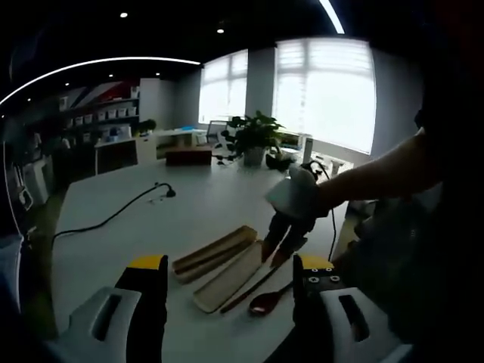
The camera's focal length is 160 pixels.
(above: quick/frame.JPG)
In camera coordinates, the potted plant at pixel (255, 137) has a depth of 1.02 m.
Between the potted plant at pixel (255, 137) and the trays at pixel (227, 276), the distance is 0.89 m.
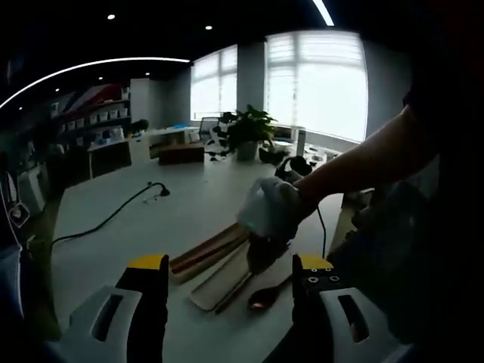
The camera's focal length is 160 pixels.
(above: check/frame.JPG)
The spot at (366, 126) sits 1.73 m from the camera.
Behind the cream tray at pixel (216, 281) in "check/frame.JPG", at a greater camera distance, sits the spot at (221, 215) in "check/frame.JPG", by 0.22 m.
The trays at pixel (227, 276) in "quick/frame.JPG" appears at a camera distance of 0.30 m.
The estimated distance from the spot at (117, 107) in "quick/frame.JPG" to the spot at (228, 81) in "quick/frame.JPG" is 3.88 m.
